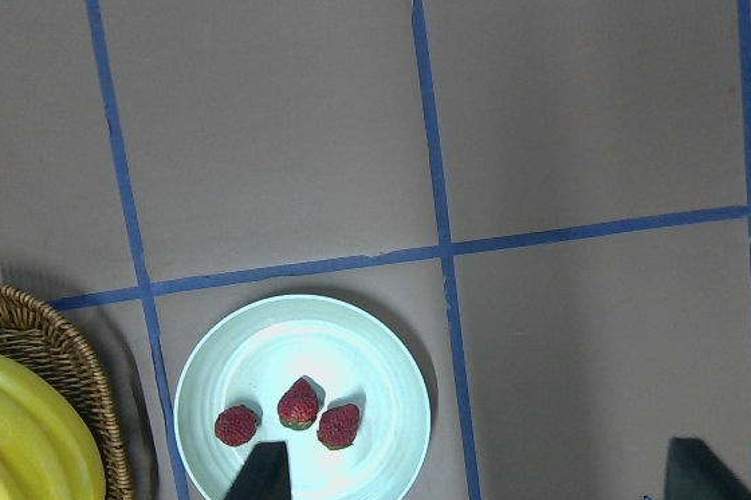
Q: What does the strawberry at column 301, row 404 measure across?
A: 0.031m
